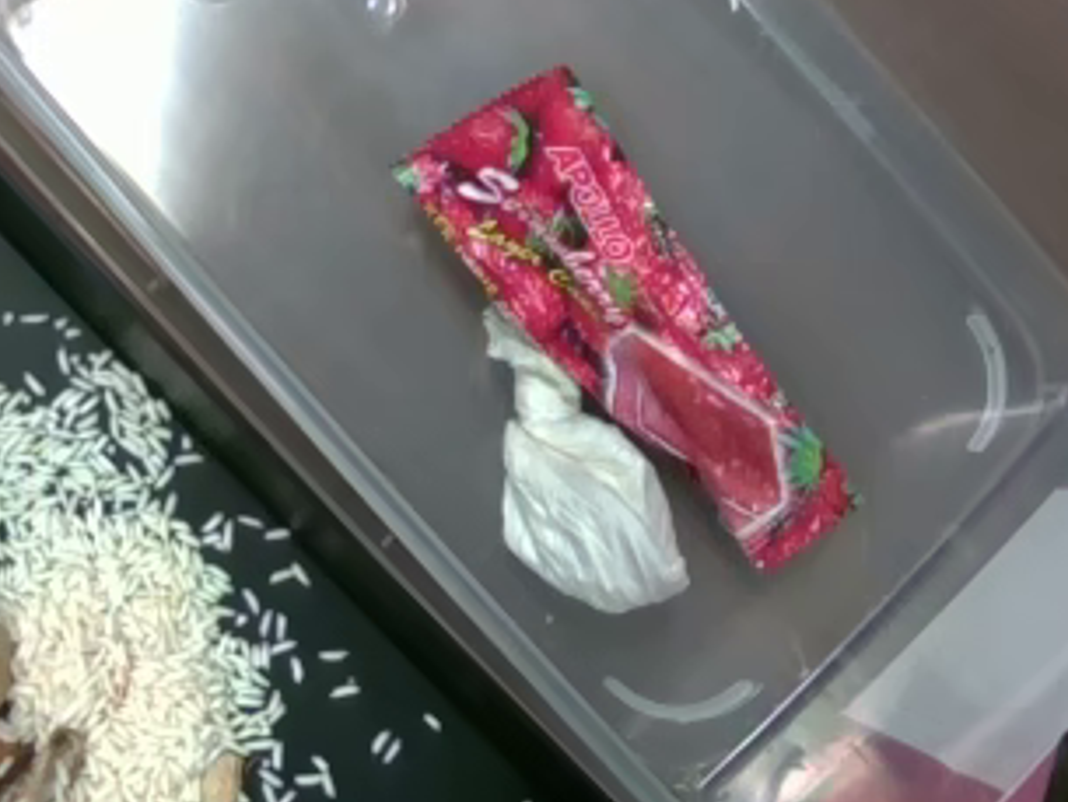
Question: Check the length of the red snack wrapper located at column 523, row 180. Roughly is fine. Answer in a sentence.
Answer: The span of the red snack wrapper located at column 523, row 180 along its longest direction is 134 millimeters.

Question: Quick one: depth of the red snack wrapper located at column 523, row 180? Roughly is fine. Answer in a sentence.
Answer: Relative to the camera, the red snack wrapper located at column 523, row 180 sits at a depth of 280 millimeters.

